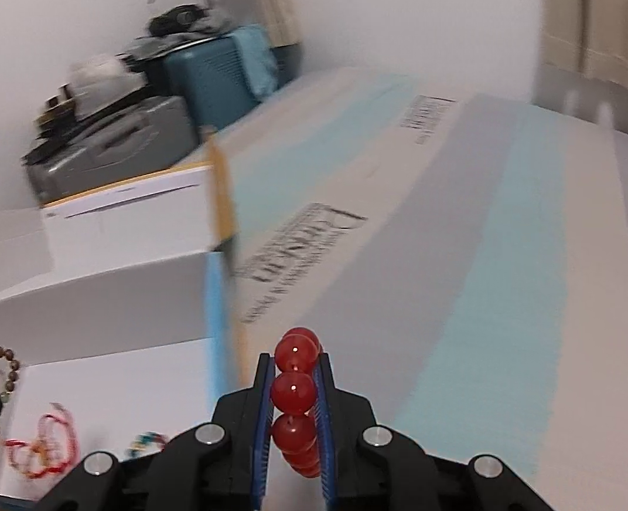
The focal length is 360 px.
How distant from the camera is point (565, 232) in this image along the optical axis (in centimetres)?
48.8

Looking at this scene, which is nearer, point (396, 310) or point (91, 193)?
point (396, 310)

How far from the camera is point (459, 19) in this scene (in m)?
0.834

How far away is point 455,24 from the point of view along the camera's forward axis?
85.1 cm

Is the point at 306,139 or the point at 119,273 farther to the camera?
the point at 306,139

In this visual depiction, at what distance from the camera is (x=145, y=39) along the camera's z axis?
84.8 centimetres

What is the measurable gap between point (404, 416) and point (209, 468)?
0.276m

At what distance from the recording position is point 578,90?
765 mm

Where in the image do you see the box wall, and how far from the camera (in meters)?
(217, 317), 0.267 meters

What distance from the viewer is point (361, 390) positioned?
326mm

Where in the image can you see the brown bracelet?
(0, 370)

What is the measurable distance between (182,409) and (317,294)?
0.207 m

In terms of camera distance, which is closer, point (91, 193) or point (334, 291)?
point (334, 291)

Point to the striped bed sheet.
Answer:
(521, 276)

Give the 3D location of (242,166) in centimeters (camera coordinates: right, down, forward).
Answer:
(-14.7, -18.5, 72.6)

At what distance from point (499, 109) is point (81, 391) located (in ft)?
3.558

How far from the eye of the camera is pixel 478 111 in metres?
0.833

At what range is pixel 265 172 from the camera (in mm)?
702

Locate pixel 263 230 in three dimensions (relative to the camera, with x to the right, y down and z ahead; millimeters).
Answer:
(-77, -39, 552)

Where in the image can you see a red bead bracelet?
(294,393)

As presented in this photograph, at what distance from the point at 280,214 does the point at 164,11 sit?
95.1cm
